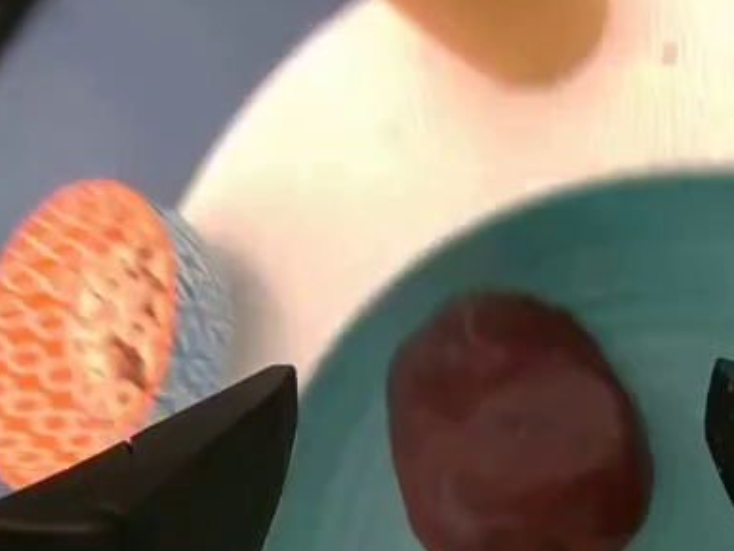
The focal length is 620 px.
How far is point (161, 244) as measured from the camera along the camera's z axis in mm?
226

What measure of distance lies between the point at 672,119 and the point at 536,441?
12.0 cm

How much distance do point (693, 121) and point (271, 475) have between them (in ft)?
0.54

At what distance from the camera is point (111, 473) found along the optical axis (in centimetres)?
7.0

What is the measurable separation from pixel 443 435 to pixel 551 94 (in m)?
0.13

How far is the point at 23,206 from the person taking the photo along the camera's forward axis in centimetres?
40.9

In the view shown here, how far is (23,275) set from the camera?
28.3 cm

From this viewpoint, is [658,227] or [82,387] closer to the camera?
[658,227]

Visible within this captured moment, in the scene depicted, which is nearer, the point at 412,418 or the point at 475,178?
the point at 412,418

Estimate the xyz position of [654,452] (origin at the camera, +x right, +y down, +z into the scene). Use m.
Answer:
(0.081, 0.050, 0.165)

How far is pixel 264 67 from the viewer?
1.013 feet

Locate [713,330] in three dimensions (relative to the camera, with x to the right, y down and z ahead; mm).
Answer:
(96, 15, 162)

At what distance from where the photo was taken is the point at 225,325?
0.24m

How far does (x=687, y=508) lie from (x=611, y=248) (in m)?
0.07

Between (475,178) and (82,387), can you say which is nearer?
(475,178)

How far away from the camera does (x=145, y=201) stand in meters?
0.24

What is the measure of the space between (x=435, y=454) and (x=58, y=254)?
0.21 meters

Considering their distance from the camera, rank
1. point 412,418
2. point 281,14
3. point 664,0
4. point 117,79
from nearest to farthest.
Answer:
point 412,418
point 664,0
point 281,14
point 117,79

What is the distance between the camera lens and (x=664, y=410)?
16.5 cm

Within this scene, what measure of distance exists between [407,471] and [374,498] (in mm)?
72

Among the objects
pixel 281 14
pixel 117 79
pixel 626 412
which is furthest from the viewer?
pixel 117 79

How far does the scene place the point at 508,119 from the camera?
221 millimetres

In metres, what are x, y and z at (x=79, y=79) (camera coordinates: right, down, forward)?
(-0.175, -0.121, 0.406)
